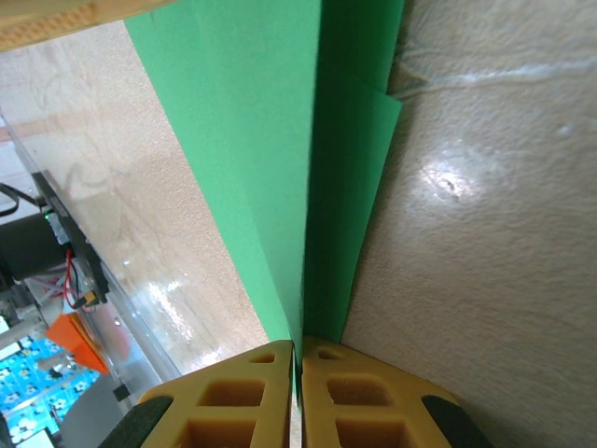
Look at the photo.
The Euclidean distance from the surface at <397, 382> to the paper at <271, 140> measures 2.0 in.
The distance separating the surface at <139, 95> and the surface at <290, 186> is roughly 3.0 in.
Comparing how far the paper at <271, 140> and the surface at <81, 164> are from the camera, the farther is the surface at <81, 164>.
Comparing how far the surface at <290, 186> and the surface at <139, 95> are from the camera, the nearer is the surface at <290, 186>.
